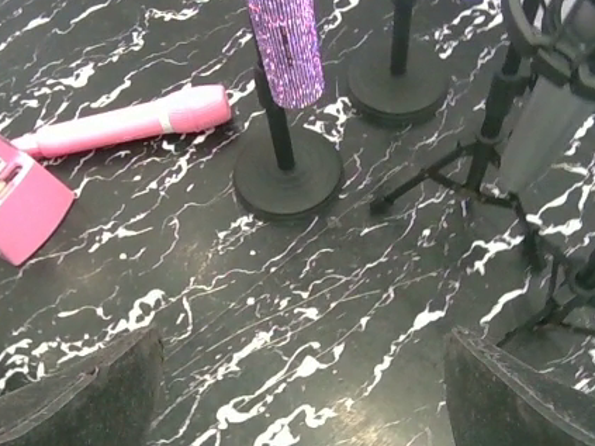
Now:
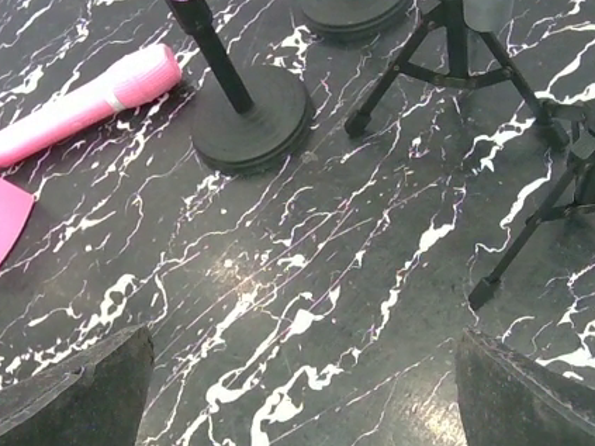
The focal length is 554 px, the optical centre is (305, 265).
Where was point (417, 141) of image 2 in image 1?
[426, 232]
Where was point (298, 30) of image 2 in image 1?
[341, 100]
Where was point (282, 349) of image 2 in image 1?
[287, 387]
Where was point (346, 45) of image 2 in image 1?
[381, 127]
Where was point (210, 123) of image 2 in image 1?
[253, 170]
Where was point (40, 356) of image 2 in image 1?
[67, 347]
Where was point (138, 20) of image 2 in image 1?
[194, 45]
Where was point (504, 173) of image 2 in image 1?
[491, 278]
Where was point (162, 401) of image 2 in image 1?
[177, 410]
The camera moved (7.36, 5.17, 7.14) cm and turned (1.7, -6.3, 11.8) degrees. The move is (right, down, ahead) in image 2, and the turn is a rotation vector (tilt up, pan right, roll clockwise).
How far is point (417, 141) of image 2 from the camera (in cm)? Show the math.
In image 1: (426, 232)
Lens distortion: small
Corrected for the turn = (426, 232) rotated by (-1.7, 6.3, -11.8) degrees = (483, 217)
Parallax in y = 217 - 141 = 76 px
Pixels from centre = 217 - 265 = -48 px
Depth = (focal length × move down - pixels from centre × move ahead) / parallax = (554 × 5.17 - (-48) × 7.14) / 76 = (2864.18 - (-342.72)) / 76 = 3206.9 / 76 = 42.2 cm
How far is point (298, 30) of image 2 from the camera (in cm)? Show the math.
In image 1: (341, 100)
Lens distortion: small
Corrected for the turn = (341, 100) rotated by (-1.7, 6.3, -11.8) degrees = (369, 106)
Parallax in y = 106 - 30 = 76 px
Pixels from centre = 106 - 265 = -159 px
Depth = (focal length × move down - pixels from centre × move ahead) / parallax = (554 × 5.17 - (-159) × 7.14) / 76 = (2864.18 - (-1135.26)) / 76 = 3999.44 / 76 = 52.6 cm
